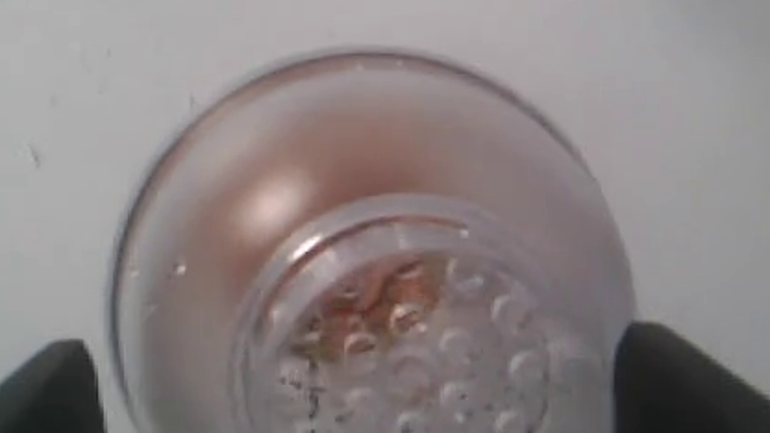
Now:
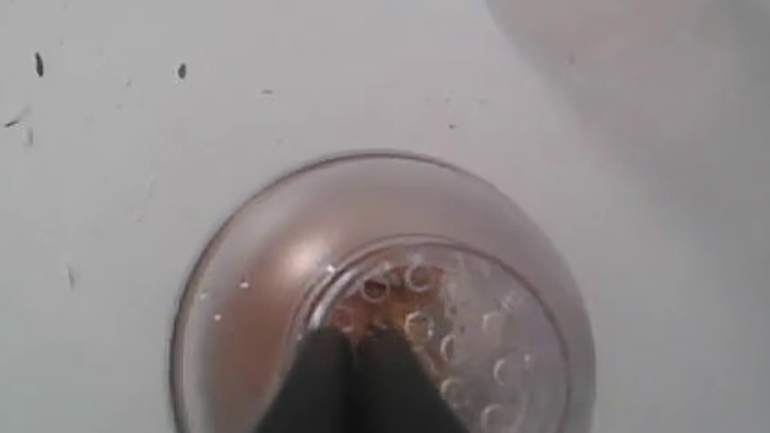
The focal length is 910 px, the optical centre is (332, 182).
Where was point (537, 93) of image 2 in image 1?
out of view
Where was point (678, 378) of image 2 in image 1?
[716, 216]
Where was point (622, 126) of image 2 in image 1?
out of view
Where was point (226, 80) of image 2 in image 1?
out of view
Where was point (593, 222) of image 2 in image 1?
[623, 49]
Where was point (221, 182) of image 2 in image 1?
[189, 34]
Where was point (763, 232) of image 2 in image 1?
out of view
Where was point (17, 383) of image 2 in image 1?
out of view
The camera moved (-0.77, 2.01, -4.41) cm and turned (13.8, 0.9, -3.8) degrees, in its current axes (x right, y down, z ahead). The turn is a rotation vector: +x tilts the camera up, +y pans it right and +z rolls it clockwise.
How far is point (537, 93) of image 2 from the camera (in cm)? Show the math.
In image 1: out of view, so can't triangulate
Depth ≈ 35.2 cm
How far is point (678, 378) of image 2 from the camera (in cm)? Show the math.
In image 1: (716, 216)
Lens distortion: small
Corrected for the turn = (716, 216) rotated by (-13.8, -0.9, 3.8) degrees = (704, 467)
Parallax in y = 467 - 378 = 89 px
Pixels from centre = 467 - 182 = 285 px
Depth = (focal length · move down - pixels from centre · move ahead) / parallax = (910 · 2.01 - 285 · (-4.41)) / 89 = (1829.1 - (-1256.85)) / 89 = 3085.95 / 89 = 34.7 cm
